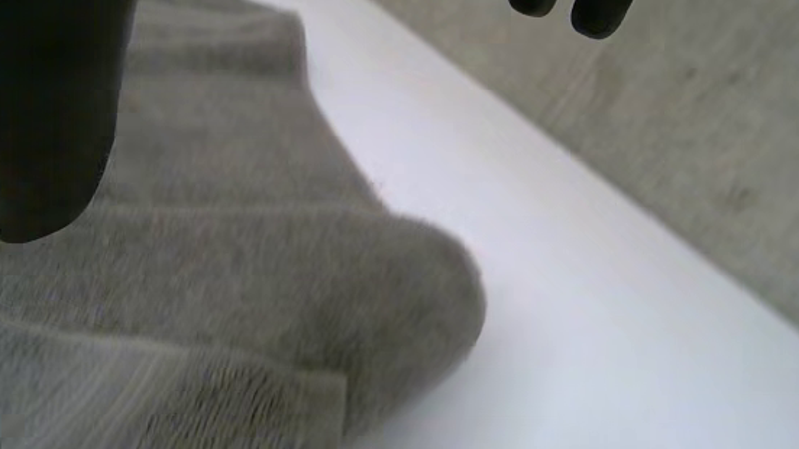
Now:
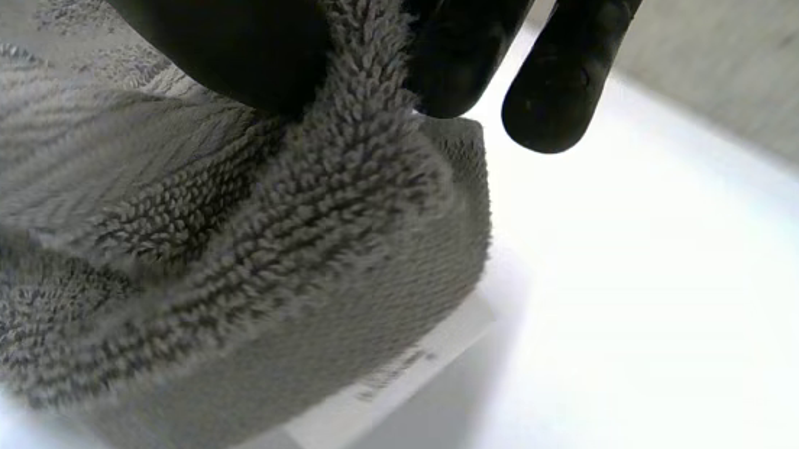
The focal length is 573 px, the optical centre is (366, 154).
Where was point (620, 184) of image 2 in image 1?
out of view
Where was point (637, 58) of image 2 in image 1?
[795, 296]
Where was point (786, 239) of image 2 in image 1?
out of view
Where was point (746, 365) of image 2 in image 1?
out of view
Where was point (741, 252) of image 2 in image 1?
out of view
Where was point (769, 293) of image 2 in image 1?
out of view
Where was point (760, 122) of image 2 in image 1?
out of view
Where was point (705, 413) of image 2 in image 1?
out of view
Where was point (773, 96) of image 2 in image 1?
out of view
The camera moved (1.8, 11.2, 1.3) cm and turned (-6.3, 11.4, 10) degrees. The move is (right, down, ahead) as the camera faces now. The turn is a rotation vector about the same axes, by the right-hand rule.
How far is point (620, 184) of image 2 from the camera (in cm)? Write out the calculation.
Match in image 1: out of view, so can't triangulate
Depth by eye ≈ 43.9 cm
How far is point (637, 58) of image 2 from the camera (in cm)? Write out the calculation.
Match in image 1: (795, 296)
Lens distortion: small
Without the rotation = (795, 296) rotated by (6.3, -11.4, -10) degrees = (645, 161)
Shift in y = 161 − 58 = 103 px
Pixels from centre = 161 − 154 = 7 px
Depth = (focal length × move down − pixels from centre × move ahead) / shift = (573 × 11.2 − 7 × 1.3) / 103 = (6417.6 − 9.1) / 103 = 6408.5 / 103 = 62.2 cm
